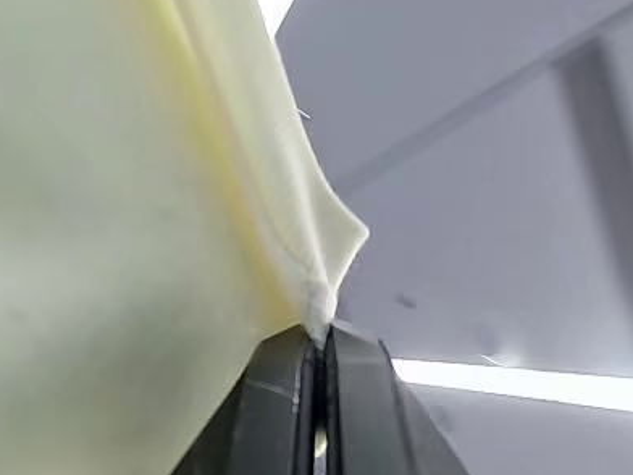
Q: Camera distance of the spot at pixel (293, 286)? Answer in inches.
A: The spot at pixel (293, 286) sits about 3.5 inches away.
Q: At what distance from the camera does the spot at pixel (352, 346) appear? Answer in inches.
A: 3.1 inches, roughly.
Q: In terms of distance to the camera, which is greater: the spot at pixel (210, 449) or the spot at pixel (299, 343)?
A: The spot at pixel (299, 343) is further away.
Q: Measure the spot at pixel (293, 286) to the spot at pixel (352, 346), straight line. Answer in inches.
A: 0.7 inches
Q: does the spot at pixel (296, 391) sit closer to the lens than the spot at pixel (191, 235) does
A: Yes.
